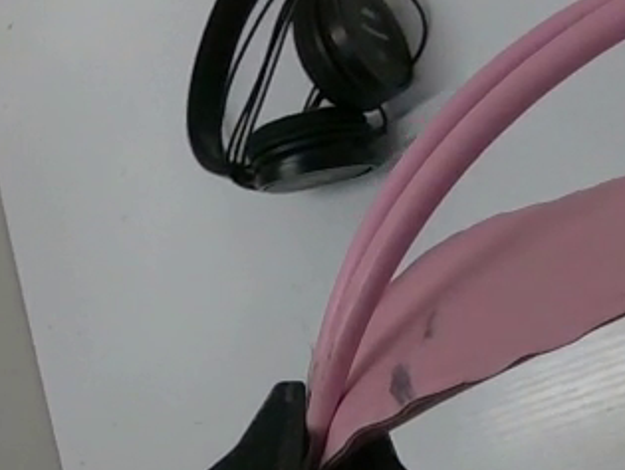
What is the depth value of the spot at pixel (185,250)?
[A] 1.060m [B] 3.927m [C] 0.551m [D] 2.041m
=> [C]
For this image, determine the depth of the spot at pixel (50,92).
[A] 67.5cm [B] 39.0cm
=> [A]
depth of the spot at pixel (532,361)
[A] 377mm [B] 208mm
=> [A]
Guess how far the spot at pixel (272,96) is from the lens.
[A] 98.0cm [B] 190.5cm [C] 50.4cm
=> [C]
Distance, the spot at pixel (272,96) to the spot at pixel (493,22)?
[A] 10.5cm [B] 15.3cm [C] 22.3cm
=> [B]
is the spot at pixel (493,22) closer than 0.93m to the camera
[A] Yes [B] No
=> [A]
